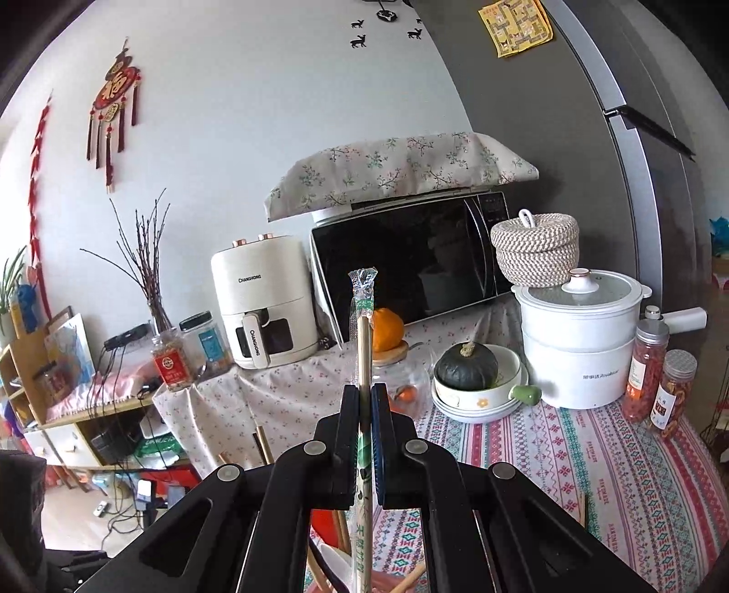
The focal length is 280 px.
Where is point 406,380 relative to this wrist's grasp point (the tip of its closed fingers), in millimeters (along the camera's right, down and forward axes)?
(69, 69, 356)

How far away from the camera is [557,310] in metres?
0.310

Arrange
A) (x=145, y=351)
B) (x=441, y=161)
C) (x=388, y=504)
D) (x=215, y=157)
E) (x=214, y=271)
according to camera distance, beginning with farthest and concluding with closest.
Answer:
(x=145, y=351) → (x=215, y=157) → (x=214, y=271) → (x=441, y=161) → (x=388, y=504)

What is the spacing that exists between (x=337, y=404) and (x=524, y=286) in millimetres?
470

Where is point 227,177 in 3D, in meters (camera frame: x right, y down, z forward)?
(-0.432, -0.444, 0.712)

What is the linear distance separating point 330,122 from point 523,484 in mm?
955

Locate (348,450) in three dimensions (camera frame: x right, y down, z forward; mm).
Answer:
(-6, 40, 81)

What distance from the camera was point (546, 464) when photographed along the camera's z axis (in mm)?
278

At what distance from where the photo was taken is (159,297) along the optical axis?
0.711 metres

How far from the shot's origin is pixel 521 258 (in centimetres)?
39.1

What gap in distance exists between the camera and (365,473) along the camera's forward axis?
0.360 ft

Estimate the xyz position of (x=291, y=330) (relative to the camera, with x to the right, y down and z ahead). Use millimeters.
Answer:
(-166, 20, 606)

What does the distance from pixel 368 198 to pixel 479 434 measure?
0.444 m

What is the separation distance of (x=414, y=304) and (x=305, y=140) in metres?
0.612

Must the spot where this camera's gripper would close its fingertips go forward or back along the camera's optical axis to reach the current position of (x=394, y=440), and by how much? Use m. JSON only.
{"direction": "back", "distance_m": 0.044}

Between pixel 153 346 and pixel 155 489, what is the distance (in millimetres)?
513

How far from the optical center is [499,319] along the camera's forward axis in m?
0.650

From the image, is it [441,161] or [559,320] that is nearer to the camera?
[559,320]

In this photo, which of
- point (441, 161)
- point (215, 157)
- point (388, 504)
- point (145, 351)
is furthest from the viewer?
point (145, 351)

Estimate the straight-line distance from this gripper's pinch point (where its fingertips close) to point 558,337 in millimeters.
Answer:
326

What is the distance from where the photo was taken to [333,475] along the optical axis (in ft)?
0.237

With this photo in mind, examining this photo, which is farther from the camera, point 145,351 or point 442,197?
point 145,351

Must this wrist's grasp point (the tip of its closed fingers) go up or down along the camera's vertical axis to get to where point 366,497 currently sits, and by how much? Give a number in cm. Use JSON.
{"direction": "down", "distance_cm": 4.1}

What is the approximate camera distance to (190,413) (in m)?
0.577

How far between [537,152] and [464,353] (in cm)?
59.2

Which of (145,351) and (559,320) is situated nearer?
(559,320)

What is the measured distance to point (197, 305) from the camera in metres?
0.781
